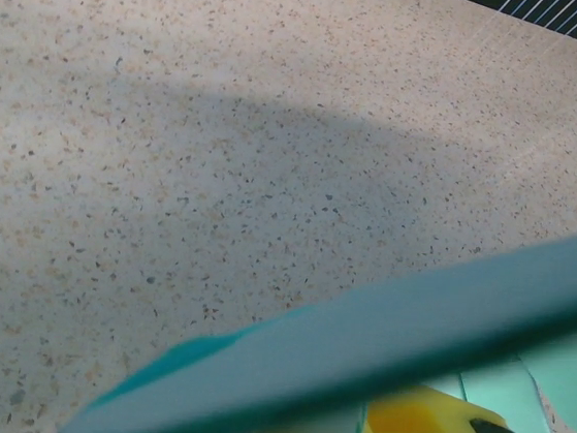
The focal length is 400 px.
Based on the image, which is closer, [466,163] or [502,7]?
[466,163]

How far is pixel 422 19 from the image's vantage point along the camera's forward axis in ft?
1.216

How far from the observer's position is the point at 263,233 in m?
0.208

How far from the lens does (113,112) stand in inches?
8.12

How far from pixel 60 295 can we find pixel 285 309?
98 millimetres

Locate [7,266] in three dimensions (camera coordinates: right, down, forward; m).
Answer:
(-0.112, 0.020, 0.157)

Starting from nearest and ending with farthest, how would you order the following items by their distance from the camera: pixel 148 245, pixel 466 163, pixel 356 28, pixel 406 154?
1. pixel 148 245
2. pixel 406 154
3. pixel 466 163
4. pixel 356 28

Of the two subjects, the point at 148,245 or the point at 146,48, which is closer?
the point at 148,245

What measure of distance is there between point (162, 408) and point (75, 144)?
16.1 centimetres

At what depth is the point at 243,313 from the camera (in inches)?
7.28

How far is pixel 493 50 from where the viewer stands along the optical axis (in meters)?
0.398

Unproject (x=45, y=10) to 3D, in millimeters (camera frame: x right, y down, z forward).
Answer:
(-132, -112, 218)

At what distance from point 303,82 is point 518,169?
0.188m

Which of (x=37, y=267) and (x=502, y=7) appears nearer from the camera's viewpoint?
(x=37, y=267)

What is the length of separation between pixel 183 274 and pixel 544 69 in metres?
0.434

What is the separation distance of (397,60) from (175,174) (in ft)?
0.708

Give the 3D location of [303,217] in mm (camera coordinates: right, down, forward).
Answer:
(9, 1, 222)

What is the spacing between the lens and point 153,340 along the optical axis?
16.5cm

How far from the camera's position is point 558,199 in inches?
12.81

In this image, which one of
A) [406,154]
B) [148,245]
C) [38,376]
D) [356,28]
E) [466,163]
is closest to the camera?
[38,376]

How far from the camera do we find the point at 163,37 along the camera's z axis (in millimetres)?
242

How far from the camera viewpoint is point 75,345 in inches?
6.05

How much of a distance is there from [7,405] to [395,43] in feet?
1.127
